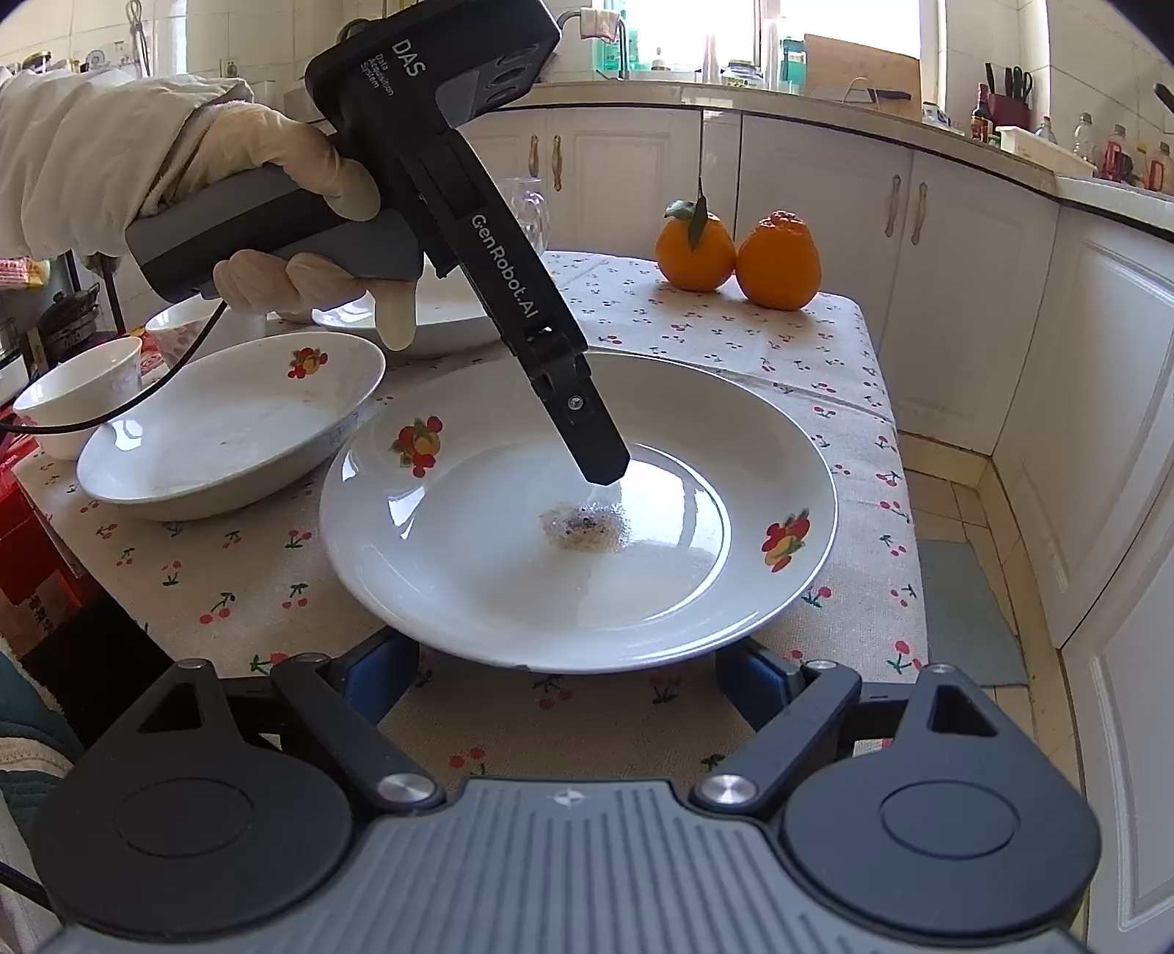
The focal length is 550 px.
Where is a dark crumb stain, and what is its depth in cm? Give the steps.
Position in the image: (584, 525)
Endpoints: (544, 532), (626, 524)
Size in the image = sqrt((626 - 544)^2 + (532 - 524)^2) = 82 px
True size ≈ 2.8 cm
Distance = focal length * true size / size in the image = 550 * 2.8 / 82 = 18.8 cm
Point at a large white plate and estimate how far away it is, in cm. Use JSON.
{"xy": [478, 573], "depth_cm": 16.6}
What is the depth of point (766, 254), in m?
0.425
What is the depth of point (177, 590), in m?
0.175
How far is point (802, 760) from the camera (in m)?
0.062
